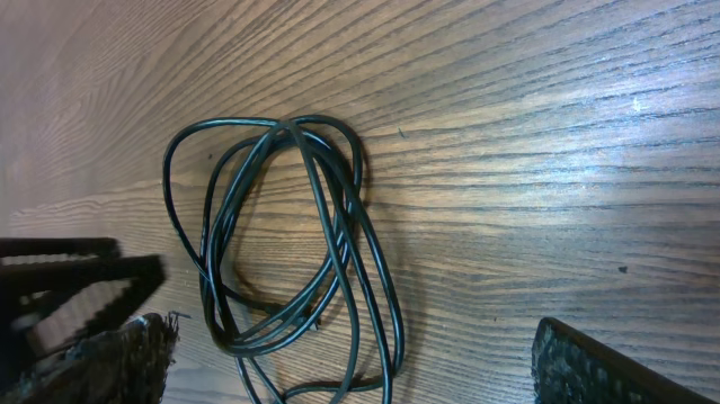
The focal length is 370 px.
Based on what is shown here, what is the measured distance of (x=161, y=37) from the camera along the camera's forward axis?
32.0cm

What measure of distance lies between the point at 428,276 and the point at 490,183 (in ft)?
0.17

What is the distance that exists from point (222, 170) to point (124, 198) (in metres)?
0.18

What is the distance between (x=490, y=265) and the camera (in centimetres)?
15.7

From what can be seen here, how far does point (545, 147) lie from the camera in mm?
142

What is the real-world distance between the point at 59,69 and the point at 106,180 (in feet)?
0.73

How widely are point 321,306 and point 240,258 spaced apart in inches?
3.53

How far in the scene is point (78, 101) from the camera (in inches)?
17.98

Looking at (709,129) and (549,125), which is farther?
(549,125)

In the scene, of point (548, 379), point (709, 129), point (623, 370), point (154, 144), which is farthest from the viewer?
point (154, 144)

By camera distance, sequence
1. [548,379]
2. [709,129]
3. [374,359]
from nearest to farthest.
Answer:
[548,379], [709,129], [374,359]

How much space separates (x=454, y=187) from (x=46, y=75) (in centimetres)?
65.8

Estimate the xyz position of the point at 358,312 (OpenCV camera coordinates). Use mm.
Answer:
(-1, 61, 201)

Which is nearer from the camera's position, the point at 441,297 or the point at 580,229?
the point at 580,229

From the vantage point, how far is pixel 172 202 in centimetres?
32.0

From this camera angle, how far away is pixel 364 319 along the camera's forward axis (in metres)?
0.20

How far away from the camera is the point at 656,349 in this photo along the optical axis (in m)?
0.12

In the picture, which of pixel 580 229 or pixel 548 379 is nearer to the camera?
pixel 548 379

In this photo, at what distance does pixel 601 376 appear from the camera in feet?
0.23

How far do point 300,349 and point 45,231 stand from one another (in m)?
0.58

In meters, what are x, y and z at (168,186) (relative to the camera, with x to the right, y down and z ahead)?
(-0.156, -0.013, 0.294)

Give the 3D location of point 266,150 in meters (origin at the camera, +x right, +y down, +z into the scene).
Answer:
(-0.059, -0.033, 0.229)

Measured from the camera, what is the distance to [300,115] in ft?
0.72
